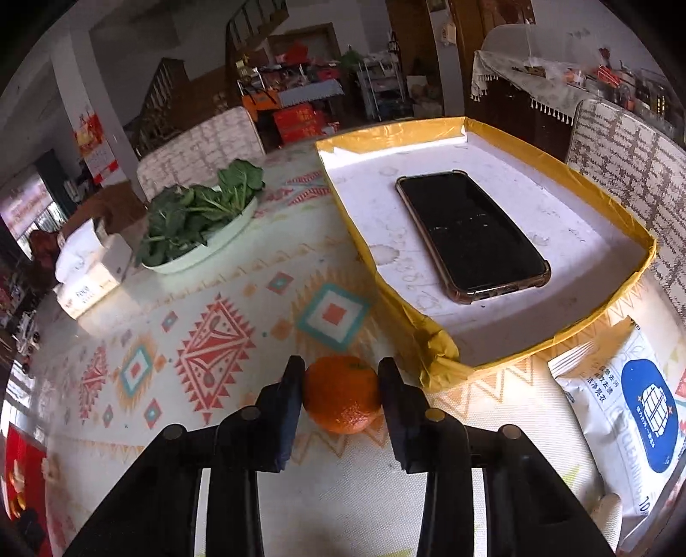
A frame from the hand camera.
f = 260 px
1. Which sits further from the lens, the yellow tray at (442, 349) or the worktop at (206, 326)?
worktop
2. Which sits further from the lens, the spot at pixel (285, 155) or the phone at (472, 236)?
spot at pixel (285, 155)
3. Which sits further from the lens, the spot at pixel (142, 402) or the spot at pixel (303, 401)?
spot at pixel (142, 402)
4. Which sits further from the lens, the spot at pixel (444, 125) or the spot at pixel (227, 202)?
spot at pixel (444, 125)
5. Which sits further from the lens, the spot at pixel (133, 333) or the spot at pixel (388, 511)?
spot at pixel (133, 333)
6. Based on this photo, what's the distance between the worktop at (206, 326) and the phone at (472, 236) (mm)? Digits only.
205
